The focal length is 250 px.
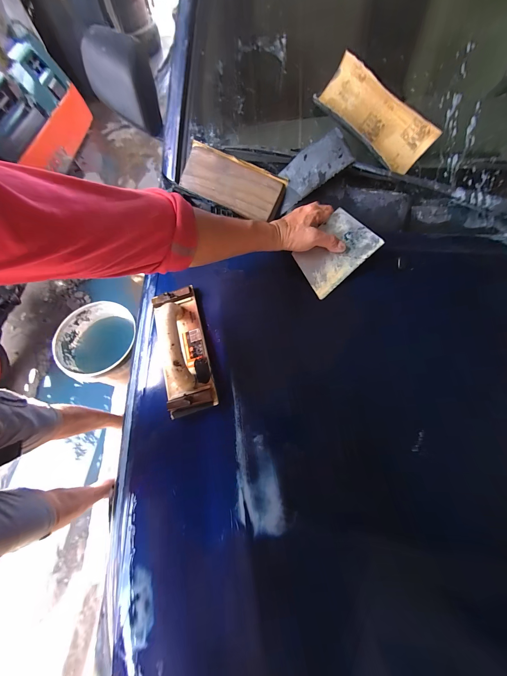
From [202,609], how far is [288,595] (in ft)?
0.693

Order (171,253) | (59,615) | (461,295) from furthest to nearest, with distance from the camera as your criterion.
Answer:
(59,615), (461,295), (171,253)

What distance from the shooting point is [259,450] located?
393 millimetres

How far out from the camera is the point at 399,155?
0.543m

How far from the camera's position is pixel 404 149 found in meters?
0.548

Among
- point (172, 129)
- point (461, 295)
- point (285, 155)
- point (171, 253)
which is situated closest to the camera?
point (171, 253)

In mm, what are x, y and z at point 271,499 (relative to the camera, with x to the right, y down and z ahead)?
(26, 233, 368)

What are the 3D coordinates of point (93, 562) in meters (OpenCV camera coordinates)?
(-0.873, 1.224, 1.387)

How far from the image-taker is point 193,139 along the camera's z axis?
585 millimetres

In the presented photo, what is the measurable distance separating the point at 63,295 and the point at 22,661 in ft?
7.049

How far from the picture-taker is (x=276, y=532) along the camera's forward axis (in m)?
0.360

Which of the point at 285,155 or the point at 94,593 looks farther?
the point at 94,593

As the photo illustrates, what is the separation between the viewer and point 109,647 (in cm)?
41.1

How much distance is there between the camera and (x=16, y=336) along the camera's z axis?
2.022 m

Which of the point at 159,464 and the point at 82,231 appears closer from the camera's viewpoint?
the point at 82,231

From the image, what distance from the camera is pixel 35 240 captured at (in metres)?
0.213

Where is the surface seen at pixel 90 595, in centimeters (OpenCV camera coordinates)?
(-85.8, 135.1, 133.9)

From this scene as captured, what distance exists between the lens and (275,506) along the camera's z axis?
36.5 cm

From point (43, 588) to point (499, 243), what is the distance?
2.511 metres

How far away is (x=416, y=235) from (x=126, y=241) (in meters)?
0.516

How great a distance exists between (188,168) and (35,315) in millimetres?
2317

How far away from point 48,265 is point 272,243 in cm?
30.4

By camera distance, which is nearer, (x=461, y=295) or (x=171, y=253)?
(x=171, y=253)
